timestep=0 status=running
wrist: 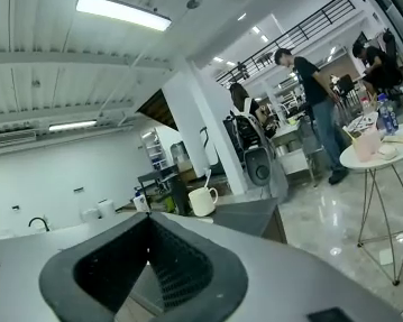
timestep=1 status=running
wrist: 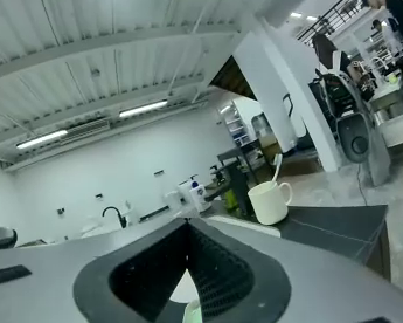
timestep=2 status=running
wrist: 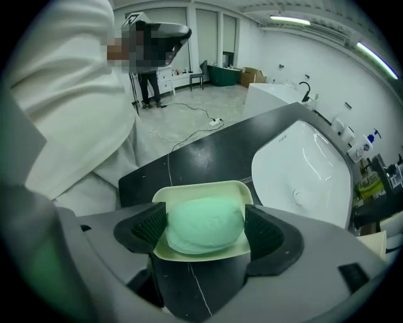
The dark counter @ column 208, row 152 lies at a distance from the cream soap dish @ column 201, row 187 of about 7 cm.
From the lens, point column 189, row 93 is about 240 cm away.
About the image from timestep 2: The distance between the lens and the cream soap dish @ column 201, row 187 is 12 cm.
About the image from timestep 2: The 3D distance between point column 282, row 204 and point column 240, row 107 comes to 203 cm.
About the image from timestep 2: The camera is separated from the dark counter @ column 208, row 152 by 17 cm.
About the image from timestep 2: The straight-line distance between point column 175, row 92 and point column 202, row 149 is 323 cm.
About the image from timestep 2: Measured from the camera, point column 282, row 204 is 11 cm away.
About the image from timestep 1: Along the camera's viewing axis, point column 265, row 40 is 215 cm out.
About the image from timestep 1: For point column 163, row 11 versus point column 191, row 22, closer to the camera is point column 163, row 11.
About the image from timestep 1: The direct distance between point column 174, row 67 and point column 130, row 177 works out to 291 cm.
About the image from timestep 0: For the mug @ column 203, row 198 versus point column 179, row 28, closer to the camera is the mug @ column 203, row 198.
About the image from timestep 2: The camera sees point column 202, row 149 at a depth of 18 cm.
